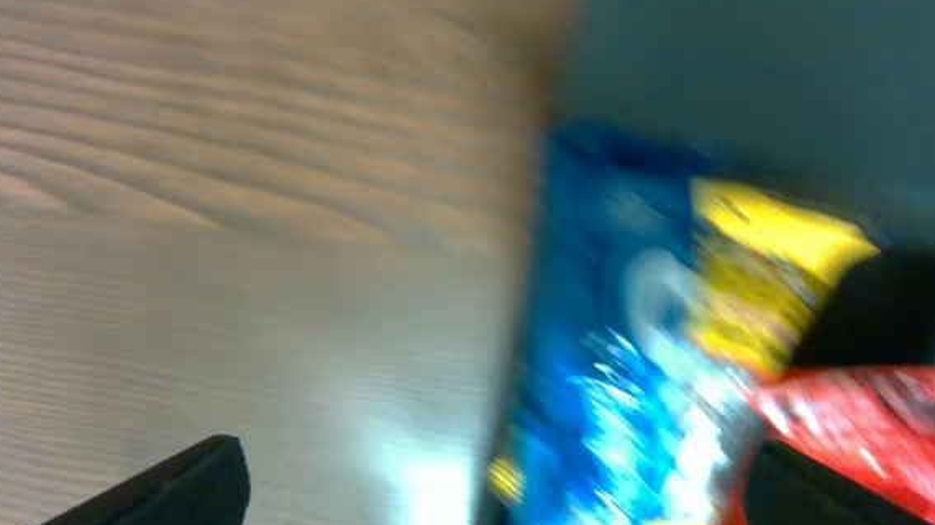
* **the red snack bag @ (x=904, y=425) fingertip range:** 16.2 cm
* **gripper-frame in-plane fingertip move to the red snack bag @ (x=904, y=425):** 13.9 cm right / 5.0 cm down
